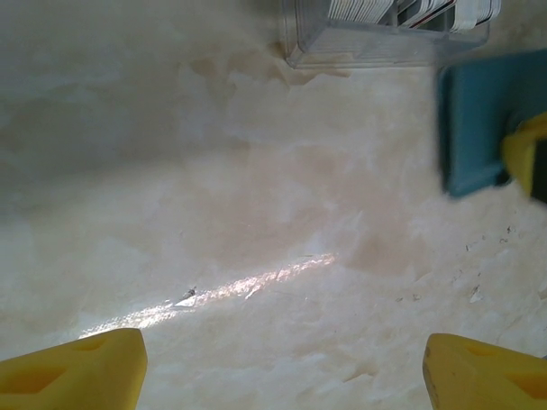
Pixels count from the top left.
Robot, how far forward along the gripper's pointing direction is the holder at (496, 109) from your fingertips? 15.7 centimeters
Which horizontal and vertical shift centers the end effector on the holder at (496, 109)? 13.1 centimeters to the right, then 3.8 centimeters up
